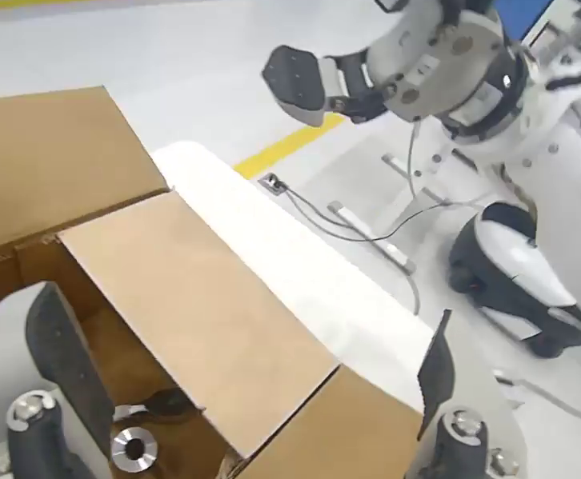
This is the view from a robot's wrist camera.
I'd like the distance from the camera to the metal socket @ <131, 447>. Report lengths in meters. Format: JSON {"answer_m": 0.300}
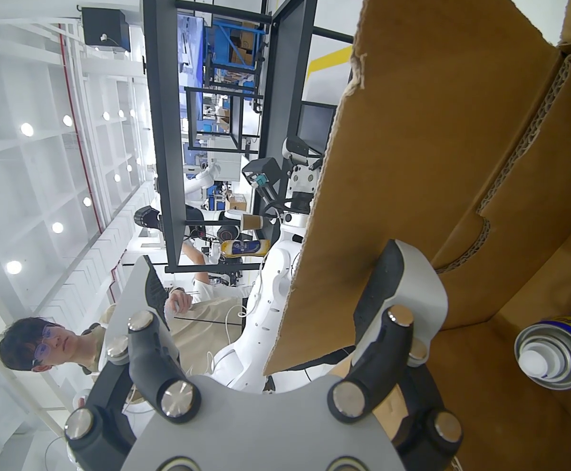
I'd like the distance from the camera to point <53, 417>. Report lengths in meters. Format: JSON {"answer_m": 2.846}
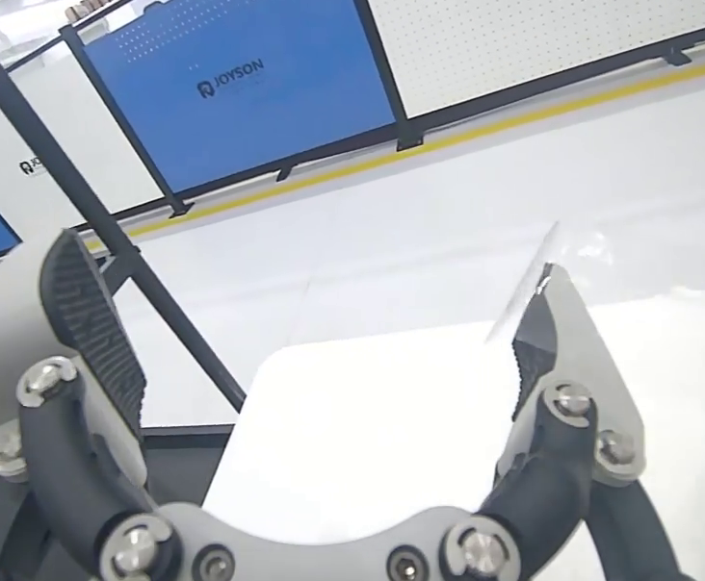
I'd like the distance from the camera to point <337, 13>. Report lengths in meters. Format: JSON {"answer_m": 1.960}
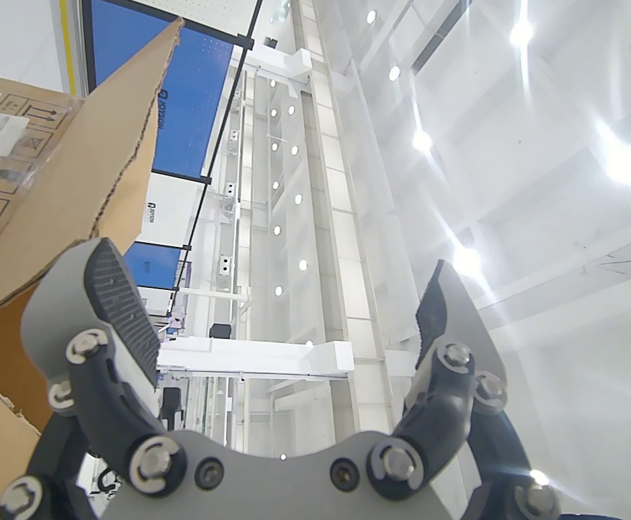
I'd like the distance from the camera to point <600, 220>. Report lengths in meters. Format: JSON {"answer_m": 3.526}
